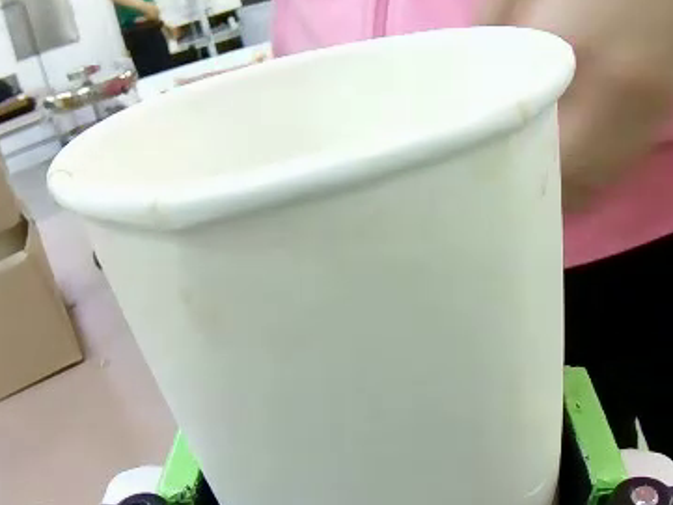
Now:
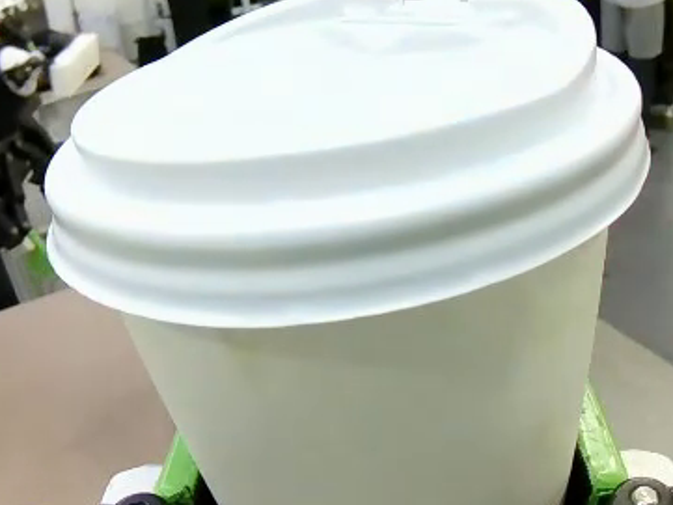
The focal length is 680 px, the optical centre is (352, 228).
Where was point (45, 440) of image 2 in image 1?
out of view
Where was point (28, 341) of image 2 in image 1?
out of view
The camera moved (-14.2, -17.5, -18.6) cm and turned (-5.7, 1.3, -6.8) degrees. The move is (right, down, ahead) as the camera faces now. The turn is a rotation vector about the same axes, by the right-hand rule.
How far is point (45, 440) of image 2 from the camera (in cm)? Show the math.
Match in image 1: out of view, so can't triangulate
Depth by eye ≈ 65.2 cm
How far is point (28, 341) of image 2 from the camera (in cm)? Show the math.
Match in image 1: out of view, so can't triangulate
Depth by eye ≈ 80.9 cm
